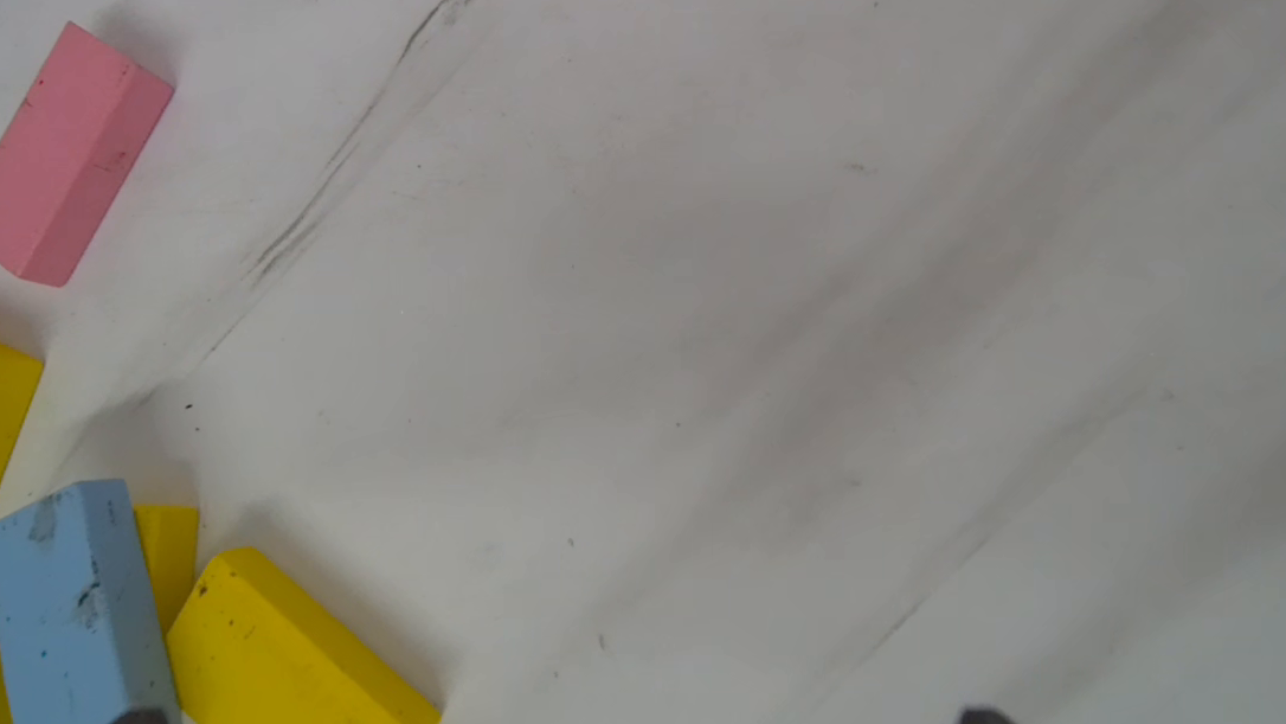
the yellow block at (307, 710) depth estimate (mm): 168
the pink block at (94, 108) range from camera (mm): 208
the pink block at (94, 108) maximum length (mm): 60
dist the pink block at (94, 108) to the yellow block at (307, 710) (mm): 150
